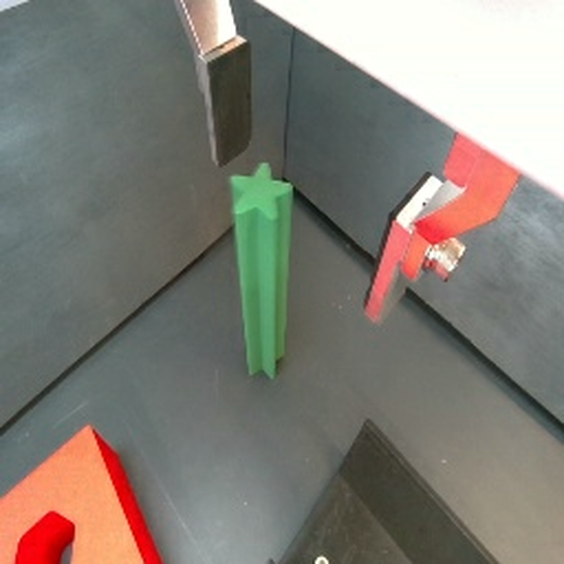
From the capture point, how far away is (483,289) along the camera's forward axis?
30.1 centimetres

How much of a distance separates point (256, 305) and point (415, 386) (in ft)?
0.511

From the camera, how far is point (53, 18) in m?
0.285

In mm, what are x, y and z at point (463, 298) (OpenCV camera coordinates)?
(170, 9, 308)

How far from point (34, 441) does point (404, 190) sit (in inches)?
14.45

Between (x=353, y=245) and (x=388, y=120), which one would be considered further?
(x=353, y=245)

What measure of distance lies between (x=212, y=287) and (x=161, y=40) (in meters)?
0.185

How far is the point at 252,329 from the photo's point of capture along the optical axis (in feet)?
0.853

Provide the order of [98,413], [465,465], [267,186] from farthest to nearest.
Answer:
[98,413] > [465,465] > [267,186]

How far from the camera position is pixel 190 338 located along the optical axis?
323mm

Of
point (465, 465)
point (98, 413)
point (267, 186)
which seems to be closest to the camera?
point (267, 186)

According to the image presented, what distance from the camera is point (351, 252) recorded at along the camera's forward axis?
1.208 ft

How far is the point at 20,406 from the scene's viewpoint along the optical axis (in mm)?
282

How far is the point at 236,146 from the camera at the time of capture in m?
0.165

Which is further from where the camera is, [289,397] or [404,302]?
[404,302]

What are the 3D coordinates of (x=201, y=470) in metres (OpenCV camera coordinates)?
(-0.058, 0.109, 0.269)

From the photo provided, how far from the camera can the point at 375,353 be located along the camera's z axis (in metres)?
0.313

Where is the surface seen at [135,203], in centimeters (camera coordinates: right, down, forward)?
(-13.1, -5.7, 32.2)

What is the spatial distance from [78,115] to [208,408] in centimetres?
22.0

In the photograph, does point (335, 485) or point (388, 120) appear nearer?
point (335, 485)

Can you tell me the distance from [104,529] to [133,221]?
196 mm

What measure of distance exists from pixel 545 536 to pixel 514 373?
3.54 inches

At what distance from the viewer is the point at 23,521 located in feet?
0.685
